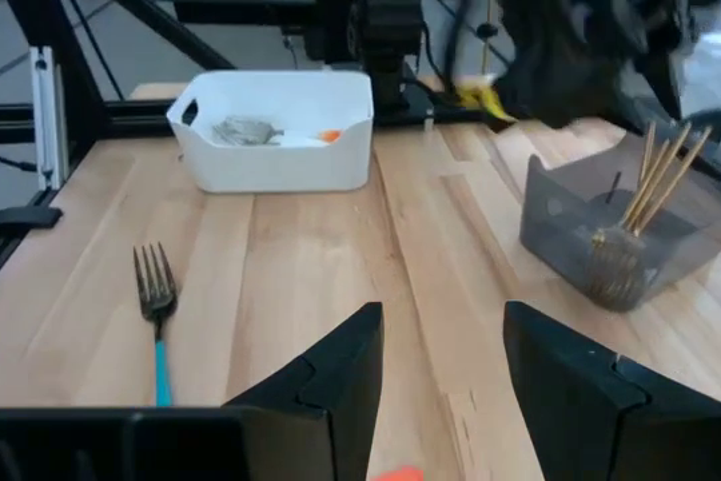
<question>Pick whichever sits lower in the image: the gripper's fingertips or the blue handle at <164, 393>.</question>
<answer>The blue handle at <164, 393> is lower in the image.</answer>
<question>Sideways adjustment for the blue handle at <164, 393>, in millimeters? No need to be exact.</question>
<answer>To be in line with the blue handle at <164, 393>, the fingertips should slide 166 millimetres left.</answer>
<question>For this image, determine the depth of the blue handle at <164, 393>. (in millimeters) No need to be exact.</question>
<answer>The camera sees the blue handle at <164, 393> at a depth of 272 millimetres.</answer>
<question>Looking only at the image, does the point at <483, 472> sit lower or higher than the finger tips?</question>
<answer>The point at <483, 472> is lower in the image.</answer>
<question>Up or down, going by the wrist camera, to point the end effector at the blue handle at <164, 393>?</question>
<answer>Going by the hand-eye camera, the hand must shift toward the blue handle at <164, 393> down.</answer>
